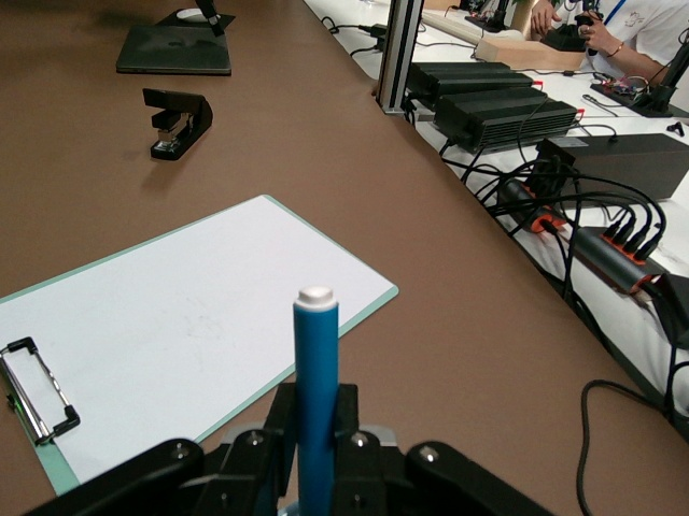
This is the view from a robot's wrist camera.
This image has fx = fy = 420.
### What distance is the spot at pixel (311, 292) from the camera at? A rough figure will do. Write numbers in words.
fifteen centimetres

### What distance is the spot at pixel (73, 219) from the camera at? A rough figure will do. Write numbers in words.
forty-five centimetres

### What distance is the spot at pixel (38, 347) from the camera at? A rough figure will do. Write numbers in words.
thirty-two centimetres

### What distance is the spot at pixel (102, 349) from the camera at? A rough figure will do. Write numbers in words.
thirty-three centimetres

